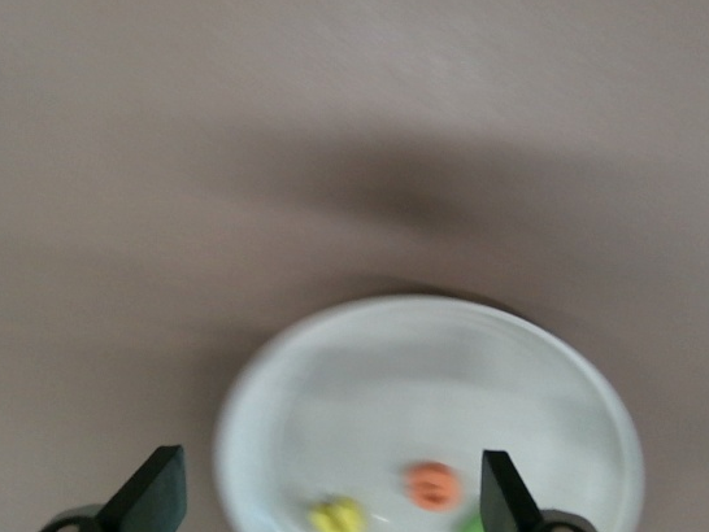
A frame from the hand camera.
At what distance from the camera does the spot at (x=407, y=43) appear? 8.2 inches
The spot at (x=616, y=287) — depth? 8.8 inches
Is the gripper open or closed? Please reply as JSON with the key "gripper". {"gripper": "open"}
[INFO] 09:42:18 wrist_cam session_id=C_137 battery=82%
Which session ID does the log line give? C_137
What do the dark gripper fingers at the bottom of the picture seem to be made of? Dark plastic or metal
what depth is the beige plate at (x=340, y=380) at 9.9 inches
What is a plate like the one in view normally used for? It is normally used for holding and serving food.
